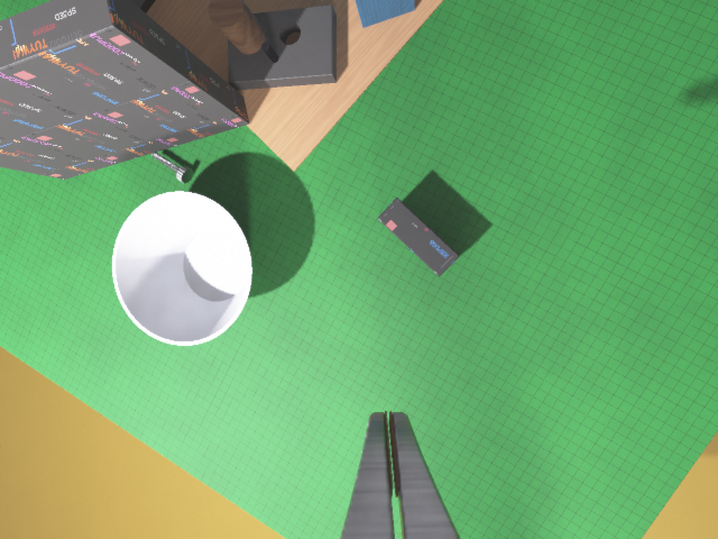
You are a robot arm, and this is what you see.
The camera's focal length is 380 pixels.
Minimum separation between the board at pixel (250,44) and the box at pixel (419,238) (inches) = 4 in
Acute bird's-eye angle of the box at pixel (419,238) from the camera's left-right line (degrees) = 43 deg
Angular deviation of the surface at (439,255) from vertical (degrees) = 90 deg
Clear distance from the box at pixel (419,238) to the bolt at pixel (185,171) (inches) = 7 in
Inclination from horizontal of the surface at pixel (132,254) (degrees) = 65 deg
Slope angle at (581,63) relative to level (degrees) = 0 deg
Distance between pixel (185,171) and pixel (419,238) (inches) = 8 in
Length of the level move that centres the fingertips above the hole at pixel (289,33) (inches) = 10 in
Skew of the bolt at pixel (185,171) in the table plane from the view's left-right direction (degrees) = 32 deg
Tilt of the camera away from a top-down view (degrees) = 10 deg
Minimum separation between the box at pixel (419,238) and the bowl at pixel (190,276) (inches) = 4 in
